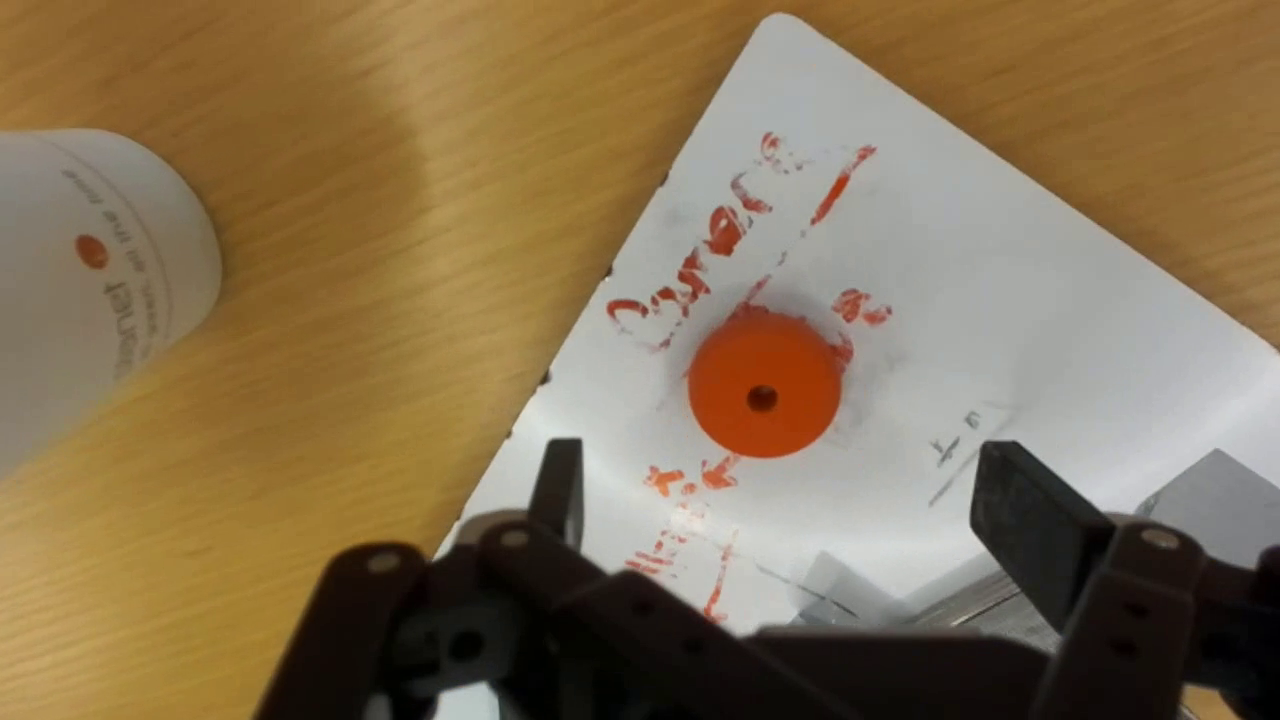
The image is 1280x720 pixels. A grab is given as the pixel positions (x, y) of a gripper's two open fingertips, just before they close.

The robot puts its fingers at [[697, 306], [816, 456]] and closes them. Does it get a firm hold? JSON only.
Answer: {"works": true}

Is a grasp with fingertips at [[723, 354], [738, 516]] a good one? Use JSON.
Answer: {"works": false, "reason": "finger_hits_object"}

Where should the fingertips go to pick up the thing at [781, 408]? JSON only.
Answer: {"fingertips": [[646, 385], [884, 377]]}

